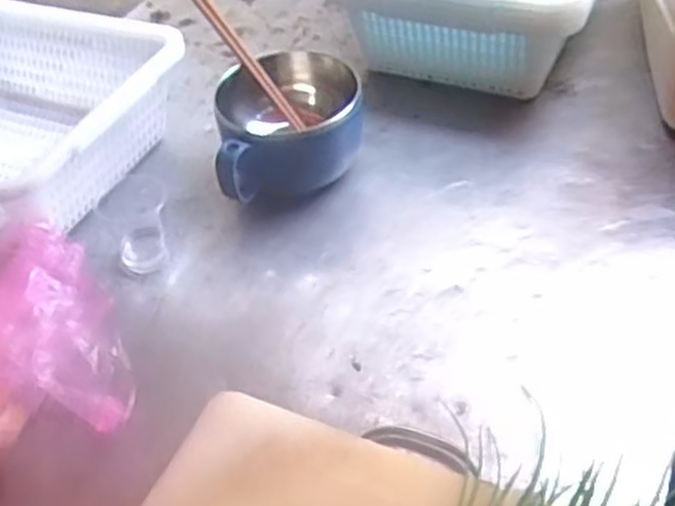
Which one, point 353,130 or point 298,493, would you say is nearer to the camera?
point 298,493

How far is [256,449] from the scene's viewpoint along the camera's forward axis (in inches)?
22.51

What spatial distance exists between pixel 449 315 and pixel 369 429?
13.1 cm

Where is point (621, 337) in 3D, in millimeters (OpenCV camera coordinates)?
(246, 73, 690)

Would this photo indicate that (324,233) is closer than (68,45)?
Yes

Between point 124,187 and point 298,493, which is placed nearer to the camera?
point 298,493

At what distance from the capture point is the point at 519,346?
69.7 centimetres

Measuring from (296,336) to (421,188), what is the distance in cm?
22.6

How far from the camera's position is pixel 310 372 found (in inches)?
25.18

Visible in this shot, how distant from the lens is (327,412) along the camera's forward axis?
23.97 inches

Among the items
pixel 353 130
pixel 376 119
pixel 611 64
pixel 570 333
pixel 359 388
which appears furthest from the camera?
pixel 611 64

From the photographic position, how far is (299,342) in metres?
0.665

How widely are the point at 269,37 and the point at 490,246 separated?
0.509 meters

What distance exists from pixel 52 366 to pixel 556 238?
0.464 meters

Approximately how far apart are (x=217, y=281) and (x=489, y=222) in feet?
0.886

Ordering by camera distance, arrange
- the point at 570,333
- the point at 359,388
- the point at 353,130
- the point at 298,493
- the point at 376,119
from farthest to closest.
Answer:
the point at 376,119 > the point at 353,130 > the point at 570,333 > the point at 359,388 > the point at 298,493

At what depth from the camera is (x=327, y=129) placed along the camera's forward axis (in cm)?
75.4

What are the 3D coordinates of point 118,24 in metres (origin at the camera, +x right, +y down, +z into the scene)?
(-0.252, -0.264, 0.888)

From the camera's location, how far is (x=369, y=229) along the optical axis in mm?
761

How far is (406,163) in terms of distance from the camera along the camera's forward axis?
83.1 cm

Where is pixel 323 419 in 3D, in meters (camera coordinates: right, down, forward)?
(-0.011, 0.130, 0.606)

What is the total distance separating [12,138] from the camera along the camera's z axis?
0.916 m

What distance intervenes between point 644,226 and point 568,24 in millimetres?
234
